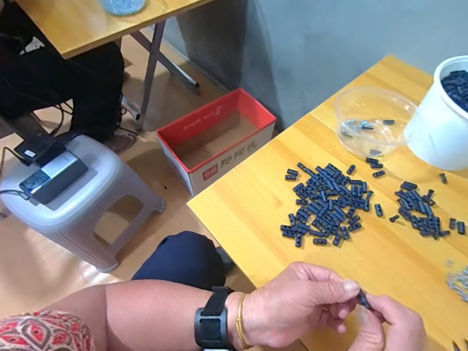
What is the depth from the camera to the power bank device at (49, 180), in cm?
57.0
